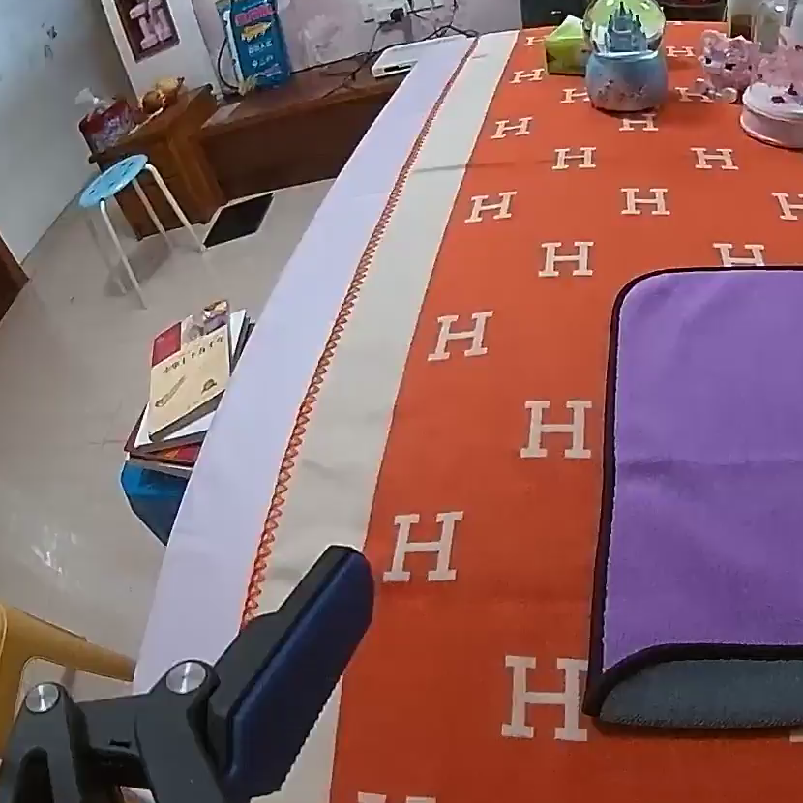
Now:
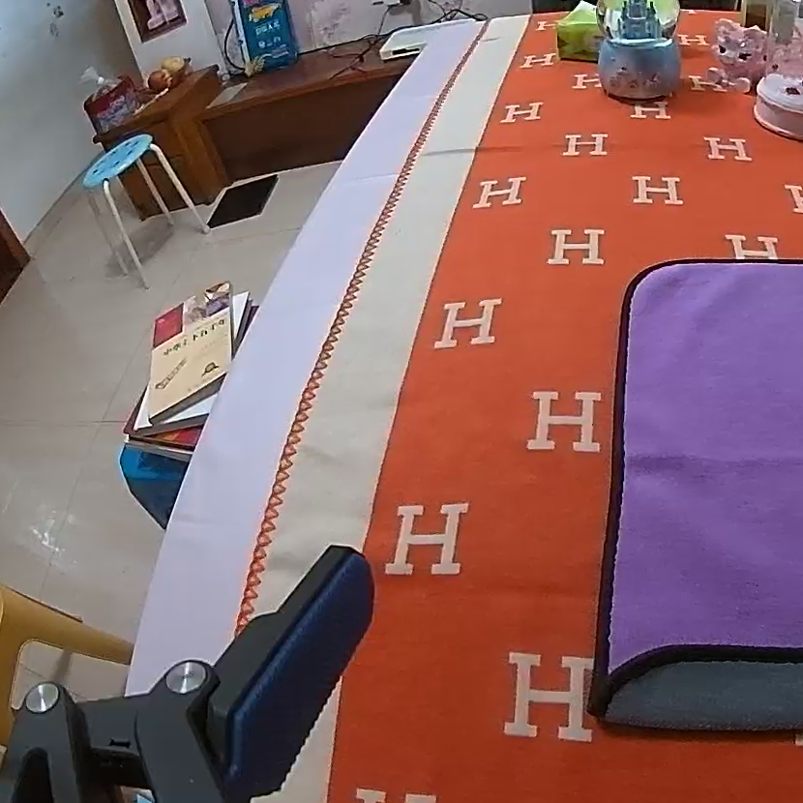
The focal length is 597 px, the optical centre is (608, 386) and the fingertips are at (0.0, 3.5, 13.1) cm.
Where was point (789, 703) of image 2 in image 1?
[784, 700]
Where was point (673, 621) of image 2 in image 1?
[666, 621]
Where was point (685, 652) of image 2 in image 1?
[678, 651]
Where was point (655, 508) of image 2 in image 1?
[647, 512]
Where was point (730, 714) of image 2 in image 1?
[725, 712]
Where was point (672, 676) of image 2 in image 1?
[665, 675]
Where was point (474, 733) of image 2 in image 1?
[472, 736]
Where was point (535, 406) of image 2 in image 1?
[527, 416]
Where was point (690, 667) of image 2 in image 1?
[683, 665]
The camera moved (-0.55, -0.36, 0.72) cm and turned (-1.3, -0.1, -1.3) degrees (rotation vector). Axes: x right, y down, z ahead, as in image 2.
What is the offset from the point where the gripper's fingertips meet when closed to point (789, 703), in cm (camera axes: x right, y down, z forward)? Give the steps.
Same point in image 1: (784, 700)
Lens distortion: too large to triangulate
Depth ≈ 25.5 cm
Right of the camera ≈ 9.0 cm
Down from the camera ≈ 15.7 cm
From the fingertips = (right, down, depth) - fingertips = (9.0, 15.7, 25.5) - (0.0, 3.5, 13.1) = (9.0, 12.2, 12.4) cm
Between the fingers? no
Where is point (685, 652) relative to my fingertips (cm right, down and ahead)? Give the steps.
Same point in image 1: (678, 651)
Lens distortion: noticeable, but triangulation still works here
Corrected for the turn = (678, 651) rotated by (1.3, 0.1, 1.3) degrees = (673, 637)
Parallax in y = 637 - 652 = -15 px
Pixels from centre = 637 - 386 = 251 px
Depth = (focal length × move down - pixels from centre × move ahead) / parallax = (597 × (-0.36) - 251 × 0.72) / (-15) = (-214.92 - 180.72) / (-15) = -395.64 / (-15) = 26.4 cm
Right of the camera ≈ 3.7 cm
Down from the camera ≈ 12.8 cm
From the fingertips = (right, down, depth) - fingertips = (3.7, 12.8, 26.4) - (0.0, 3.5, 13.1) = (3.7, 9.3, 13.3) cm
Between the fingers? no
